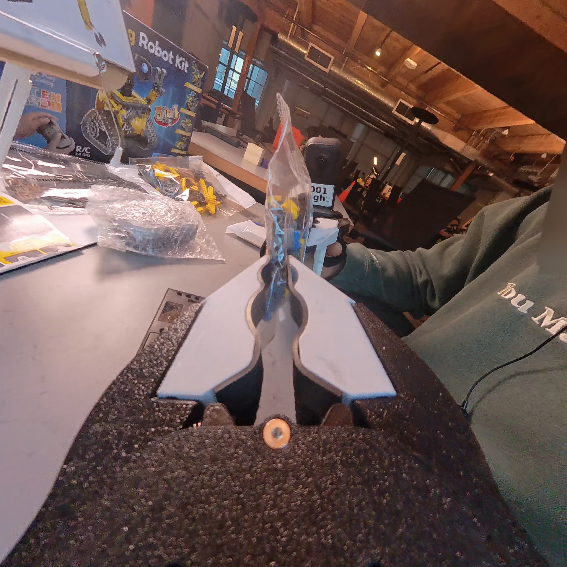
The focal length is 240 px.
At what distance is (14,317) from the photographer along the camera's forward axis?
17.2 cm

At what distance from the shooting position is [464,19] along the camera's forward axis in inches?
106.74

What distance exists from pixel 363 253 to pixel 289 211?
11.25 inches

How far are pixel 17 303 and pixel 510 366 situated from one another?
406 millimetres

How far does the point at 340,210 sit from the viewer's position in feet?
3.265

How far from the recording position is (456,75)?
414.6cm

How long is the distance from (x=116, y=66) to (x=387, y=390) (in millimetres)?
373

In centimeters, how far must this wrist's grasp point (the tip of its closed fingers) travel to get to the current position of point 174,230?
21.1

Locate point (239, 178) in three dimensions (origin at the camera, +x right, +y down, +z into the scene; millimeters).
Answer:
(-119, -287, 652)

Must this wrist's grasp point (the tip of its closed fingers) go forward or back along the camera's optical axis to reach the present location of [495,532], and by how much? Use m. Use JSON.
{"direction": "back", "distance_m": 0.111}

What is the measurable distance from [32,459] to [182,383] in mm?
132

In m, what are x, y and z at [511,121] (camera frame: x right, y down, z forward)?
(4.011, -2.853, 4.182)

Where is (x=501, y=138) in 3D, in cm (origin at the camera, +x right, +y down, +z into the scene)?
(456.5, -304.3, 498.7)

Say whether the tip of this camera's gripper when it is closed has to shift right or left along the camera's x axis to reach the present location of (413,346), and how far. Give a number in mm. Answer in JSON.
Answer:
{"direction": "right", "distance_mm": 172}

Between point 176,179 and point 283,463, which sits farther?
point 176,179

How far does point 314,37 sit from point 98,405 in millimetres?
7192

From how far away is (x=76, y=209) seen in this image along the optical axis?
289 millimetres

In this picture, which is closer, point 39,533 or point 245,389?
point 39,533

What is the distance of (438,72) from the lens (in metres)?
4.370

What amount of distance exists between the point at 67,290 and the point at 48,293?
12mm

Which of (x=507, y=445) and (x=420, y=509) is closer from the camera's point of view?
(x=420, y=509)

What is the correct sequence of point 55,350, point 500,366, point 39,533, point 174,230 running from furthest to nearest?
point 174,230 → point 500,366 → point 55,350 → point 39,533

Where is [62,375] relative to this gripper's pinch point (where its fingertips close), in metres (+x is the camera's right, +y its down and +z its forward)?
(-0.146, 0.075, 0.004)

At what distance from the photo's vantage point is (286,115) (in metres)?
0.121

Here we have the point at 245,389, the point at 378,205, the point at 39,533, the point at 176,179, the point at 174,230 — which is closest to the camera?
the point at 39,533

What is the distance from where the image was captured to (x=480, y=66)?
114.22 inches

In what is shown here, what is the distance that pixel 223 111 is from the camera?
14.053 feet
